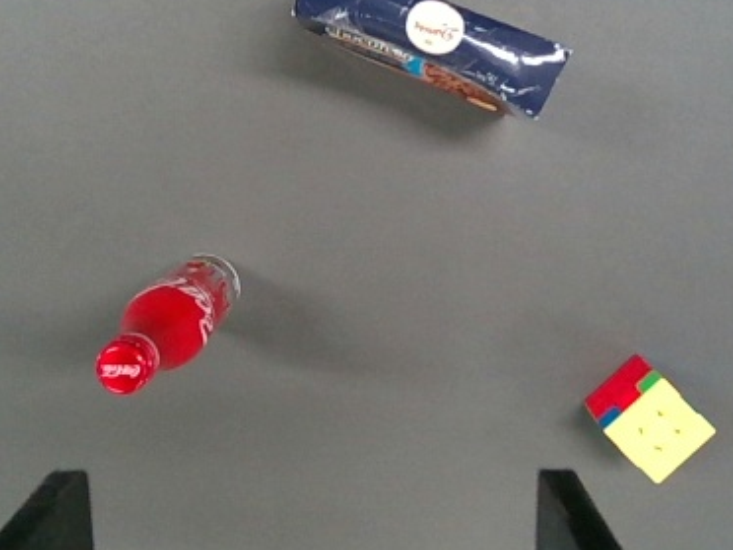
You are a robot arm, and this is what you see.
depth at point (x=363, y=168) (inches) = 21.9
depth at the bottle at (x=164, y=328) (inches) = 17.4
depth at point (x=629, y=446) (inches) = 21.2
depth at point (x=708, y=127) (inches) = 21.6
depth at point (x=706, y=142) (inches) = 21.7
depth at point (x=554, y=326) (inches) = 22.8
